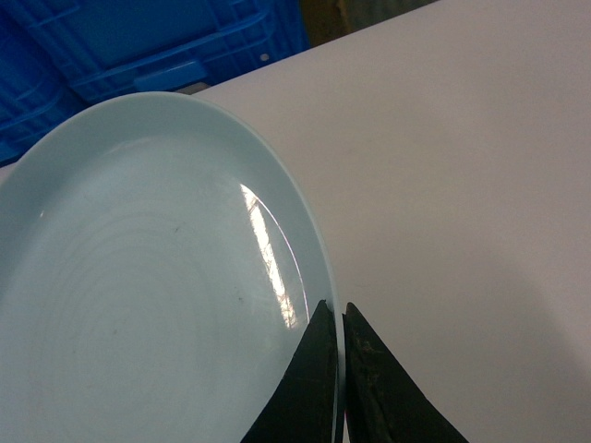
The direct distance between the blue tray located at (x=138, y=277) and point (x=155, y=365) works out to 3.2 cm.
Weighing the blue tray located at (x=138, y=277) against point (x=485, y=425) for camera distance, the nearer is the blue tray located at (x=138, y=277).
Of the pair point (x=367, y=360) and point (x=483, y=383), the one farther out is point (x=483, y=383).
